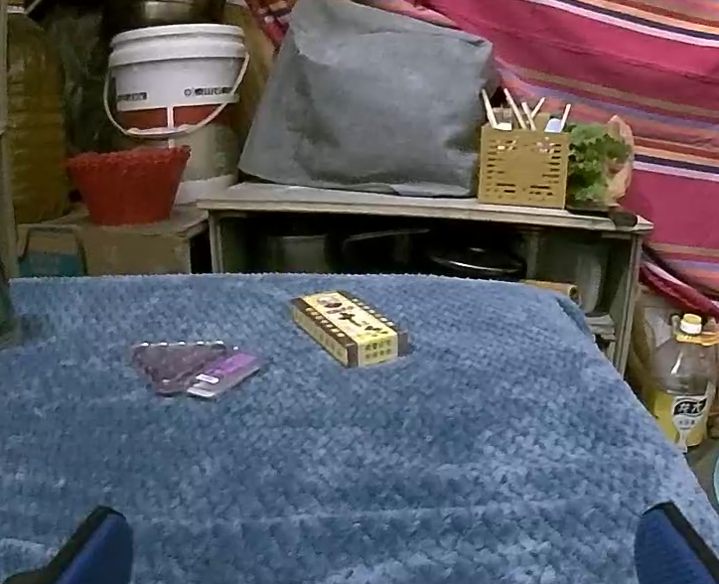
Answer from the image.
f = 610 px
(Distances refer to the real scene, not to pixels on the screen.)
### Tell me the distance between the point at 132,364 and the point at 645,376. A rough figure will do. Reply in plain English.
Straight-line distance, the point at 132,364 to the point at 645,376: 110 centimeters.

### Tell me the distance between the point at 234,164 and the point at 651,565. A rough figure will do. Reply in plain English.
Straight-line distance, the point at 234,164 to the point at 651,565: 126 centimeters.

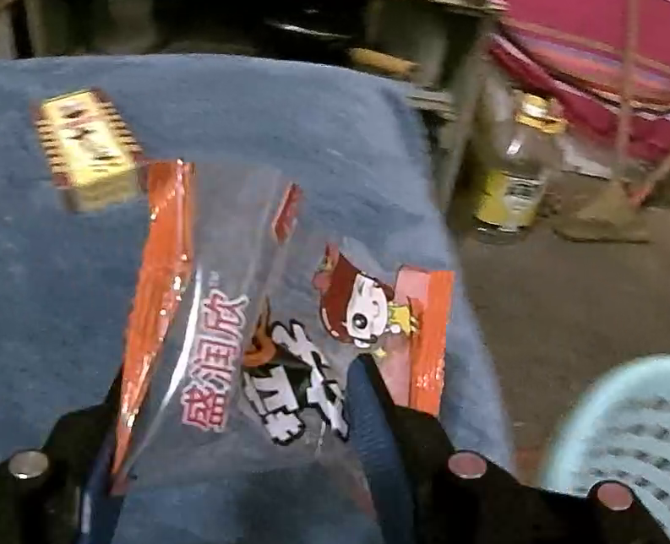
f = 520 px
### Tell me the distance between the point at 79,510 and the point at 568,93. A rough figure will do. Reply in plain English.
Straight-line distance, the point at 79,510 to the point at 568,93: 137 centimeters.

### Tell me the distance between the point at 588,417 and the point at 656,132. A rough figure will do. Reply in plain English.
Straight-line distance, the point at 588,417 to the point at 656,132: 138 centimeters.

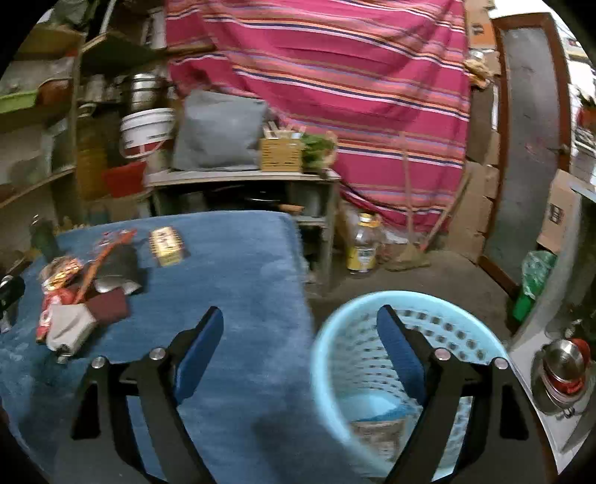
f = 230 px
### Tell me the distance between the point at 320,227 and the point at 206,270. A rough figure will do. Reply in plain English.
Straight-line distance, the point at 320,227 to the point at 206,270: 66 centimeters.

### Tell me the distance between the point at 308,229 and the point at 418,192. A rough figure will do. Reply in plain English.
Straight-line distance, the point at 308,229 to the point at 418,192: 77 centimeters.

